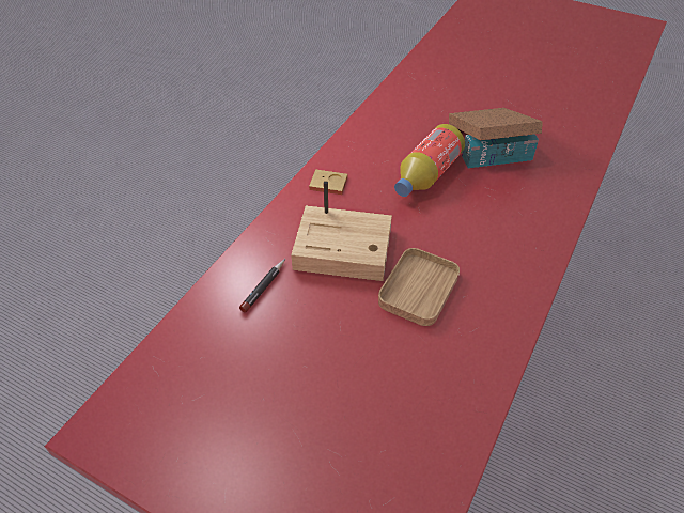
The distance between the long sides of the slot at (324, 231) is 3.0 centimetres.
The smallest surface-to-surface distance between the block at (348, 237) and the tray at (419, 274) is 0.9 centimetres.
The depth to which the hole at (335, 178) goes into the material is 0.4 centimetres.
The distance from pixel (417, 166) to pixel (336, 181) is 15.8 centimetres.
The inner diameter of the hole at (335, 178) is 2.5 centimetres.
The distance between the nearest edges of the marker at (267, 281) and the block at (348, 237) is 1.4 centimetres.
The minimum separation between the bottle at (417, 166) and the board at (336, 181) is 9.8 centimetres.
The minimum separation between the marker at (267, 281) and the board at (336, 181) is 18.1 centimetres.
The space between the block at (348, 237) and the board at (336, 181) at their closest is 7.7 centimetres.
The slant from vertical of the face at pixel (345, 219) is 90 degrees.
